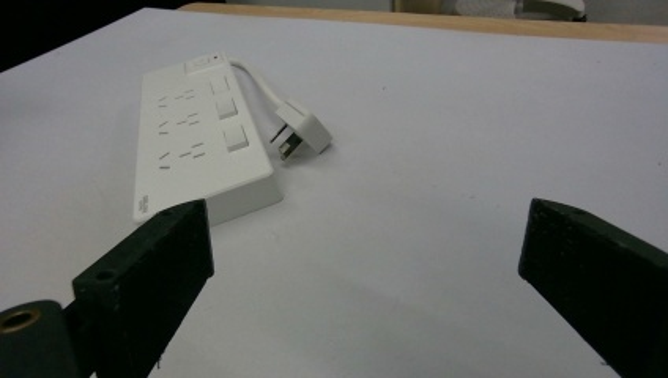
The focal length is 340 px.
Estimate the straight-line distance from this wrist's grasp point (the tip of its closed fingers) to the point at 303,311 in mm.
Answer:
81

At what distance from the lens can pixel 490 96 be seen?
274 millimetres

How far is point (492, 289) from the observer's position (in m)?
0.163

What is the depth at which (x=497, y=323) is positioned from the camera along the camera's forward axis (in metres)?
0.151

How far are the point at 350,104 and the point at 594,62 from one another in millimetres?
212

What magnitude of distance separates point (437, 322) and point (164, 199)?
0.164 m

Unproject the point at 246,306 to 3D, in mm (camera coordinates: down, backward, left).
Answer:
(60, -174, 44)

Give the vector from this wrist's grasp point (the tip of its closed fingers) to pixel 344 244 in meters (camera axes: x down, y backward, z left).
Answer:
(0.025, -0.080, 0.003)

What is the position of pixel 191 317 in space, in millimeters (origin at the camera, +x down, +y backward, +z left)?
(65, -172, 72)

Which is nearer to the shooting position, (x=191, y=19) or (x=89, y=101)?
(x=89, y=101)

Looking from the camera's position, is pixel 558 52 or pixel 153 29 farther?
pixel 153 29

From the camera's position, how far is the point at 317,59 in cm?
36.5

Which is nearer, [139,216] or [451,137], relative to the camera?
[139,216]

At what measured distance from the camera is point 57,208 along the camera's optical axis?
0.814 ft

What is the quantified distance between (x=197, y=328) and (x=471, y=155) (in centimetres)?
19.5

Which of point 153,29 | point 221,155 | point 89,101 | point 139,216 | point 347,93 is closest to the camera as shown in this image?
point 139,216

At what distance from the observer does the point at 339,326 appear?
16.0cm

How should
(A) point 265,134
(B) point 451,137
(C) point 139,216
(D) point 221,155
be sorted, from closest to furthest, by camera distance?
1. (C) point 139,216
2. (D) point 221,155
3. (B) point 451,137
4. (A) point 265,134

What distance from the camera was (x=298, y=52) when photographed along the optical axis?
382 mm

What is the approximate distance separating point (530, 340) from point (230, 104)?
245mm

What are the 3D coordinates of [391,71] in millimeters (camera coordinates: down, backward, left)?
(-111, -324, -55)

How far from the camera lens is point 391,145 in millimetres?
248

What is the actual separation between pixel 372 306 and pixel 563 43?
12.55 inches

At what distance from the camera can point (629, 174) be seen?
0.658ft

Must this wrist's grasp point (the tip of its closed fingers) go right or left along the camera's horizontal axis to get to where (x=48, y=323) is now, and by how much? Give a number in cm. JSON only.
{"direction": "left", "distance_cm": 5.2}

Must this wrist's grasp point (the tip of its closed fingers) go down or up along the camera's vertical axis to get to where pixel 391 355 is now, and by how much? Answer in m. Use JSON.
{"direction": "down", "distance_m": 0.066}

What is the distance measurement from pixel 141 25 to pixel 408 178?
0.532m
